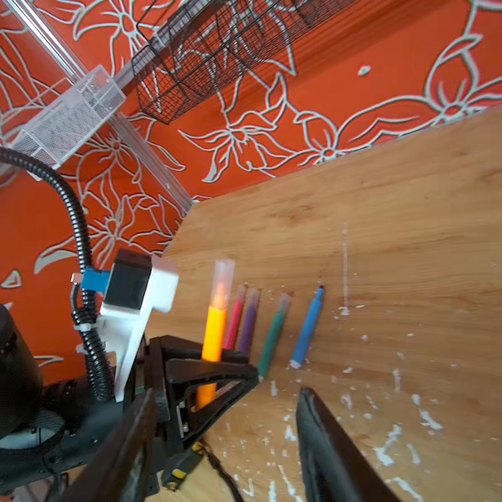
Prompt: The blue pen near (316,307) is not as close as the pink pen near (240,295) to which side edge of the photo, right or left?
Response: Left.

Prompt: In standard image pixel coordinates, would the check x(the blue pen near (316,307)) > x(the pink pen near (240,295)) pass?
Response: Yes.

